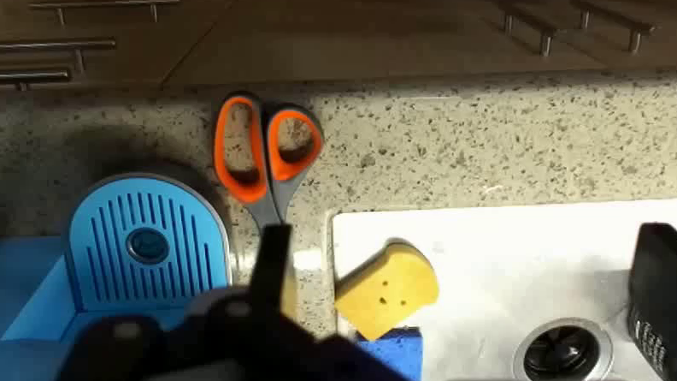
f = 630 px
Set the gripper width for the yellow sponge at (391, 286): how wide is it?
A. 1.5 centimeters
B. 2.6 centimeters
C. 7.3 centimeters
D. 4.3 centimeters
C
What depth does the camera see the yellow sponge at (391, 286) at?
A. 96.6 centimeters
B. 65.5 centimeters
B
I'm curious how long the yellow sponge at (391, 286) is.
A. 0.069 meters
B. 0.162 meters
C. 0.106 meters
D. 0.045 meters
C
